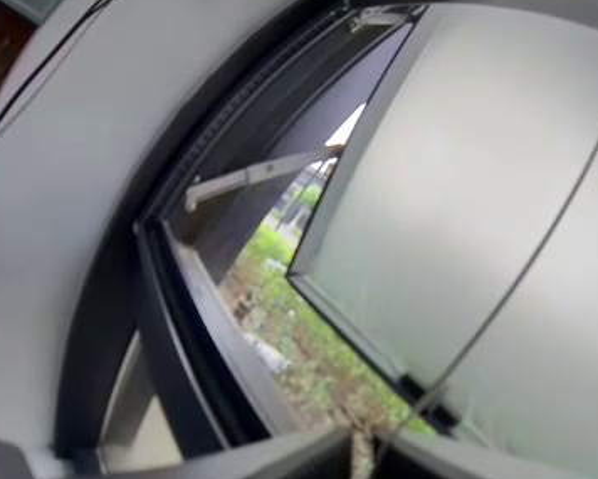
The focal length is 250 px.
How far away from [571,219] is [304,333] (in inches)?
78.52

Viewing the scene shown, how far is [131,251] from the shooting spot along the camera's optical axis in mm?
379

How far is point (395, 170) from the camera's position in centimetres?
45.8

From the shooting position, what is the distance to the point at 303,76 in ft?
1.36

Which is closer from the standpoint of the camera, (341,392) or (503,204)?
(503,204)

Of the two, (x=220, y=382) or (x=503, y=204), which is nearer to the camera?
(x=220, y=382)

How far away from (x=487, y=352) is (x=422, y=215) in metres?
0.25

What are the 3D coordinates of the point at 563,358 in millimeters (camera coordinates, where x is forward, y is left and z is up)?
(192, -344, -138)

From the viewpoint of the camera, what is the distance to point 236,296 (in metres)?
2.23

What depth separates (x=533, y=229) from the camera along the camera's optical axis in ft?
0.87

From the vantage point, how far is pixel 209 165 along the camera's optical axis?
39.9cm

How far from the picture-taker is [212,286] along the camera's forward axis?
0.41 meters

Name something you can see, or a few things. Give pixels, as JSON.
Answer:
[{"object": "pull cord", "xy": [545, 244]}]

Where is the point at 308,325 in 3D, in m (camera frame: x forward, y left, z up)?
(1.991, -0.060, -0.691)

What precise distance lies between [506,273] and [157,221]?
1.675ft

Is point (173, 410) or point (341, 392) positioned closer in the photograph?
point (173, 410)

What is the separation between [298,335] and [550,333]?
77.96 inches

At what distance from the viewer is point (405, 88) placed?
46.9 cm
